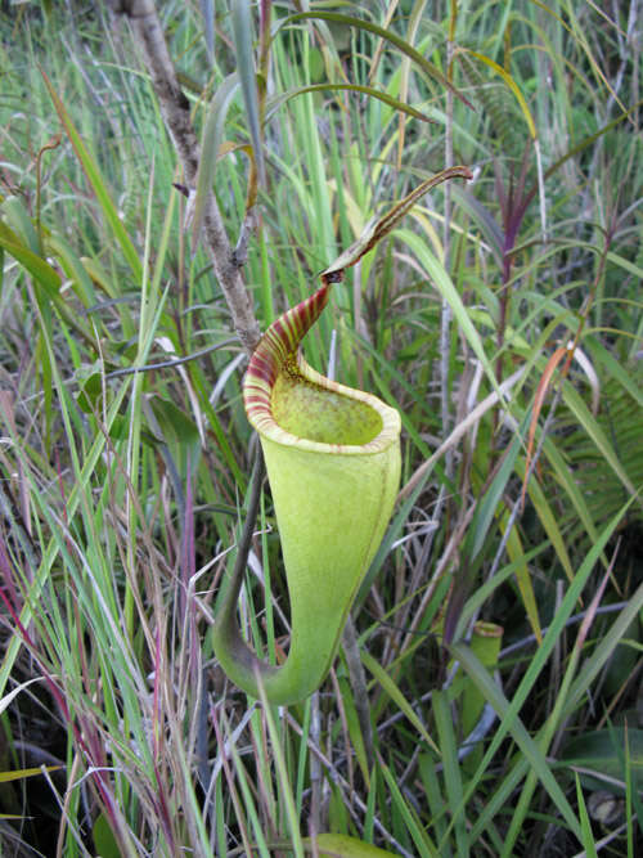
Tell me the distance from the camera to the green pitcher tube located at (314, 502). (Unit: centimeters) Reply in plain English.
The scene depth at the green pitcher tube located at (314, 502) is 33.4 centimeters.

For this image, determine the depth of pixel (377, 489). (Unit: centimeters) Reply in plain English.
The distance from the camera to pixel (377, 489) is 33.7 centimeters.

In this image, is pixel (346, 528) over 80 centimeters away from the camera?
nope

I need the actual distance from the green pitcher tube located at (314, 502) to pixel (377, 489), not the on-screen one. (Unit: centimeters) Reply in plain English.
The green pitcher tube located at (314, 502) and pixel (377, 489) are 2.4 centimeters apart.

Let me know the depth of pixel (344, 544). (Unit: centimeters) Reply in plain English.
From the viewpoint of this photo, pixel (344, 544) is 33.7 centimeters away.

